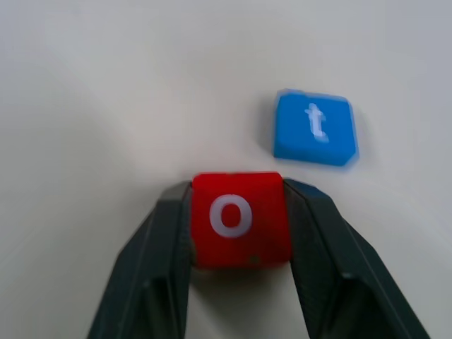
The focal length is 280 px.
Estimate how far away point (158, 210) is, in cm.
7.4
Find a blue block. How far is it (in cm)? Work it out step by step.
Position in the image: (314, 132)
Opposite edges: (275, 122), (354, 133)
Apparent span = √((354 - 275)² + (133 - 122)²) = 80 px
True span ≈ 3.2 cm
Distance from the camera = focal length · true span / apparent span = 280 · 3.2 / 80 = 11.2 cm
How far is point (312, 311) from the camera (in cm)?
6.9
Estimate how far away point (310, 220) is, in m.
0.070
